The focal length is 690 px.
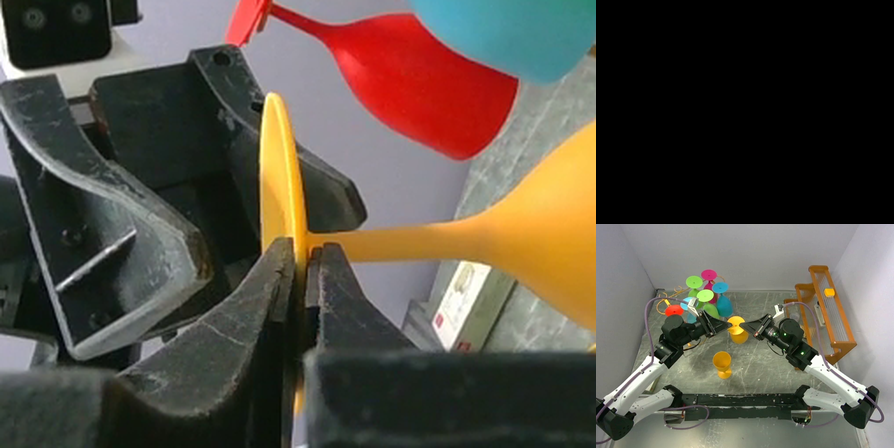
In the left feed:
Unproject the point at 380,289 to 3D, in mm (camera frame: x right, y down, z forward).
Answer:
(99, 76, 828)

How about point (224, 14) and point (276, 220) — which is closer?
point (276, 220)

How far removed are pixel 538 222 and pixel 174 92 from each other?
0.161 metres

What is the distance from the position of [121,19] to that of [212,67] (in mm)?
58

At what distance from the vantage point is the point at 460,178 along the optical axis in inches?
31.71

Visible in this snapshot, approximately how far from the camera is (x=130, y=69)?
0.292m

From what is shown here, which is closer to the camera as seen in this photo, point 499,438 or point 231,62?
point 499,438

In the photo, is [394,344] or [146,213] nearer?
[394,344]

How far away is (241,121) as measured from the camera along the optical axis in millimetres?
251

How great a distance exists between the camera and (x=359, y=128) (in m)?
0.767

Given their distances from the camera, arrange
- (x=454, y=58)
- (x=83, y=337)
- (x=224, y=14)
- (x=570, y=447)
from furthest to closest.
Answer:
1. (x=224, y=14)
2. (x=454, y=58)
3. (x=83, y=337)
4. (x=570, y=447)

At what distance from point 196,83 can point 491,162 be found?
537mm

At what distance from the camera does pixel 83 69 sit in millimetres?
284

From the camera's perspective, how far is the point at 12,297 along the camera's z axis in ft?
1.078

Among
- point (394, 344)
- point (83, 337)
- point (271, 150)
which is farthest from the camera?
point (83, 337)

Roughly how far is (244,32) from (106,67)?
0.112 m

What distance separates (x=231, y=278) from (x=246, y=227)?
0.78 inches

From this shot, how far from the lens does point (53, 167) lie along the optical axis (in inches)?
8.63

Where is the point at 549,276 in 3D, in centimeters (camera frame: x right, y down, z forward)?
(6.0, 1.3, 16.4)

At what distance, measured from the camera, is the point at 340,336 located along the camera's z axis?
0.297 ft

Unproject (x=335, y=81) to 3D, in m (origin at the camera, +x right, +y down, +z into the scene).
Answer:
(0.041, -0.156, 0.748)

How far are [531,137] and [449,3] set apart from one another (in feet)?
1.216

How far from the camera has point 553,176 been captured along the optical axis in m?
0.166
